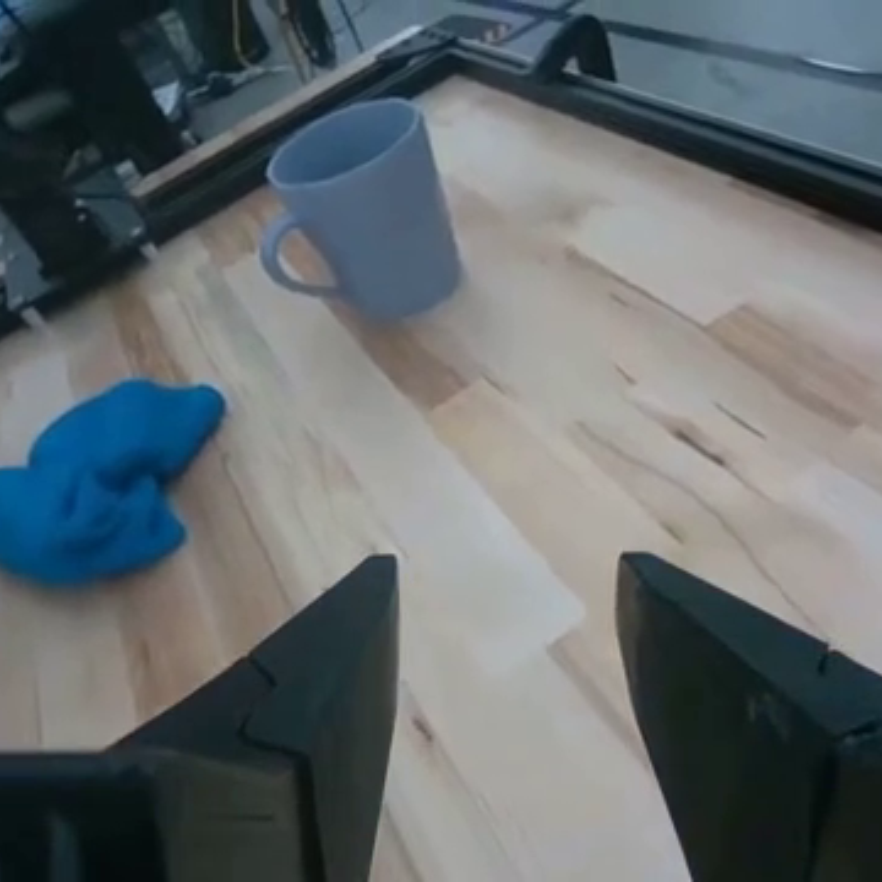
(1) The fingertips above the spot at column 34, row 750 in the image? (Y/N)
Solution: Y.
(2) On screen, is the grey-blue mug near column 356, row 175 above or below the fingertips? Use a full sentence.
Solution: The grey-blue mug near column 356, row 175 appears above the fingertips in the picture.
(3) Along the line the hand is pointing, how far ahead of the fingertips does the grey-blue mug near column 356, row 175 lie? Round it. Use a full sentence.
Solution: The axial distance from the jaws to the grey-blue mug near column 356, row 175 is 0.32 metres.
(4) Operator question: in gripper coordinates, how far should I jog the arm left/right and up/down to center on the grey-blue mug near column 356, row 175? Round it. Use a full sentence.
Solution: The in-plane displacement from the gripper axis to the grey-blue mug near column 356, row 175 amounts to 0.05 metres to the left and 0.04 metres up.
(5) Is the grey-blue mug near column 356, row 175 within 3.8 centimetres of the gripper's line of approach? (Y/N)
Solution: N.
